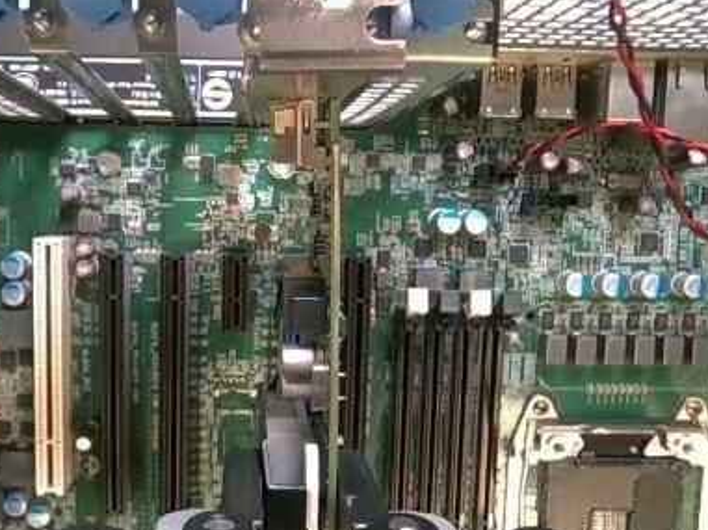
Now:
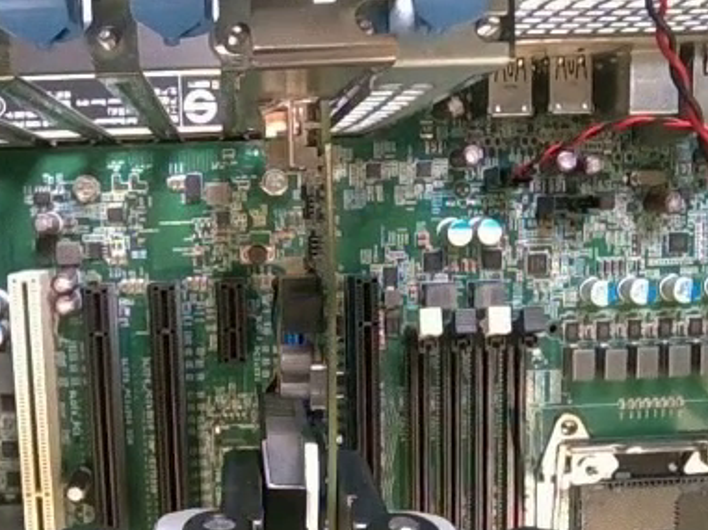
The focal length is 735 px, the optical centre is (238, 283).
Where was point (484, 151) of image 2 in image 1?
[474, 148]
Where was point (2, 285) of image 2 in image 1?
[27, 248]
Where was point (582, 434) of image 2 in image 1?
[552, 414]
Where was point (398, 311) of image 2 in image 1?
[389, 291]
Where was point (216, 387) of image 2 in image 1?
[218, 353]
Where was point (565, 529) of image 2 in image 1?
[533, 503]
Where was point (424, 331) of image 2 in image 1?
[412, 310]
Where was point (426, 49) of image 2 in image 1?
[421, 46]
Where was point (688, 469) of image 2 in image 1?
[648, 452]
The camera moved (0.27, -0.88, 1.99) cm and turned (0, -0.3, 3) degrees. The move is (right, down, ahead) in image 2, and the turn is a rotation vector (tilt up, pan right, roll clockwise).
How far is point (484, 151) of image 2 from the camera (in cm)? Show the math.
Match in image 1: (474, 148)
Lens distortion: small
Without the rotation = (474, 148) rotated by (0, 0.3, -3) degrees = (471, 135)
Disparity in y = 135 - 151 = -16 px
Pixels from centre = 135 - 283 = -148 px
Depth = (focal length × move down - pixels from centre × move ahead) / disparity = (735 × (-0.88) - (-148) × 1.99) / (-16) = (-646.8 - (-294.52)) / (-16) = -352.28 / (-16) = 22.0 cm
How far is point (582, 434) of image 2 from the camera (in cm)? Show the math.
Match in image 1: (552, 414)
Lens distortion: small
Without the rotation = (552, 414) rotated by (0, 0.3, -3) degrees = (563, 398)
Disparity in y = 398 - 434 = -36 px
Pixels from centre = 398 - 283 = 115 px
Depth = (focal length × move down - pixels from centre × move ahead) / disparity = (735 × (-0.88) - 115 × 1.99) / (-36) = (-646.8 - 228.85) / (-36) = -875.65 / (-36) = 24.3 cm
